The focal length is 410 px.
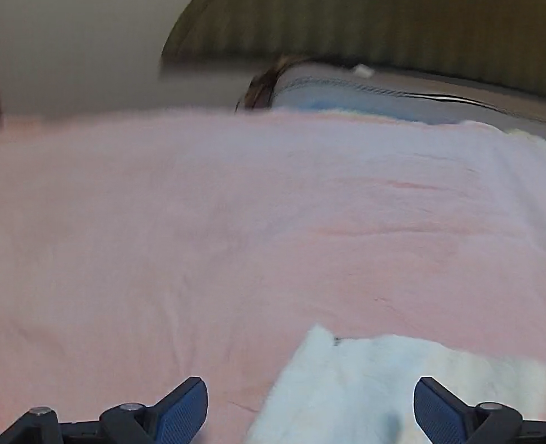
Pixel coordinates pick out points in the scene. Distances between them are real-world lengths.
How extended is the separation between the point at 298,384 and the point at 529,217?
310 mm

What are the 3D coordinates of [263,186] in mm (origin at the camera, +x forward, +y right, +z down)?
(394, -9, -34)

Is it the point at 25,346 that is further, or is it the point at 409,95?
the point at 409,95

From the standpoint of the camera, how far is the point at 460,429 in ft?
0.30

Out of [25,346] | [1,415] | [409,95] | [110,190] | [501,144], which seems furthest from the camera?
[409,95]

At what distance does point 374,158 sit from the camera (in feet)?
1.49

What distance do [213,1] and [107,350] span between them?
1253 mm

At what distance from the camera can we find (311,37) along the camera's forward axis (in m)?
1.23

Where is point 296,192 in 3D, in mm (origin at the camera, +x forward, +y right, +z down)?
(384, 22, -27)

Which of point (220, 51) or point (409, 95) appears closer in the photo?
point (409, 95)

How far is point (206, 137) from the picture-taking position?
50.2cm

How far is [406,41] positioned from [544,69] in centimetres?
49.4

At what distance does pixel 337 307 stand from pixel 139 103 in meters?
1.36

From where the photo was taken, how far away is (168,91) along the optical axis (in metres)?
1.39

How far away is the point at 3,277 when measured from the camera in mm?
293

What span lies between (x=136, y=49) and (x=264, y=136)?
1.07 meters

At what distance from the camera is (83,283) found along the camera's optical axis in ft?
0.93

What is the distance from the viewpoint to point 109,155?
47.6cm

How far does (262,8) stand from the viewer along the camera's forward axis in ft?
3.92

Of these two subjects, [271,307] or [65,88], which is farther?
[65,88]

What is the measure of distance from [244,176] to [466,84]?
1.04 metres

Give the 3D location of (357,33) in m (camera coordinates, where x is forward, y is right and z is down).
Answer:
(1.200, 0.247, -0.603)

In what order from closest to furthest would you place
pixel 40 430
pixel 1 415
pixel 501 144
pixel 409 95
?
pixel 40 430 < pixel 1 415 < pixel 501 144 < pixel 409 95
